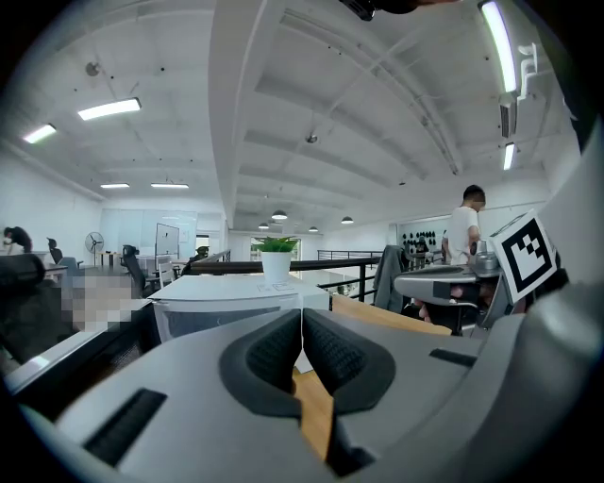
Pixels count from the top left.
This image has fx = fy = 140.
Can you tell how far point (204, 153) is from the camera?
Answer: Somewhere near 318.3cm.
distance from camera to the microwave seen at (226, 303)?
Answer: The depth is 29.1cm.
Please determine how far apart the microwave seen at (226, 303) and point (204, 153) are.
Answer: Best guess: 465.1cm.
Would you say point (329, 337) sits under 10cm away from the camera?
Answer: yes
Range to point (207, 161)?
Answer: It's 358.9cm away.
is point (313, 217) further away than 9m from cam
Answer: no
